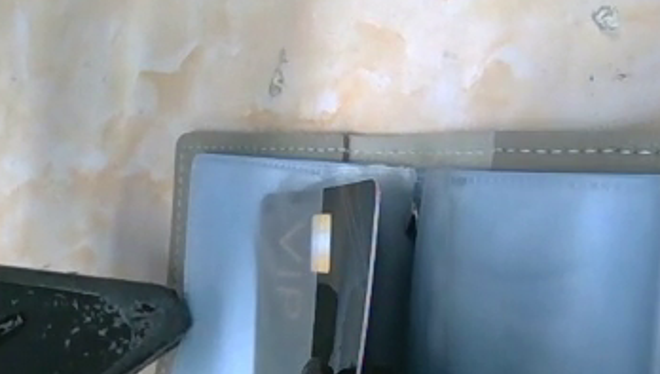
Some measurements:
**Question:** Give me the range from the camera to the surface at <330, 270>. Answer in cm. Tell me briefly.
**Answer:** The surface at <330, 270> lies at roughly 15.1cm from the camera.

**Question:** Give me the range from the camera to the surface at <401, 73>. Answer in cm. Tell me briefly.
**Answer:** The surface at <401, 73> lies at roughly 16.1cm from the camera.

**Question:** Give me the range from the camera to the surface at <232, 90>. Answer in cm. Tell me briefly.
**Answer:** The surface at <232, 90> lies at roughly 19.9cm from the camera.

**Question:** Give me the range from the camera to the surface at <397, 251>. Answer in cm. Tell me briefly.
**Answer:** The surface at <397, 251> lies at roughly 14.4cm from the camera.

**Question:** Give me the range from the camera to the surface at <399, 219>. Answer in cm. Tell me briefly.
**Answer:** The surface at <399, 219> lies at roughly 14.5cm from the camera.

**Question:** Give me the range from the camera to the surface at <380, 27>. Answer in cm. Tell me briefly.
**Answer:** The surface at <380, 27> lies at roughly 16.6cm from the camera.

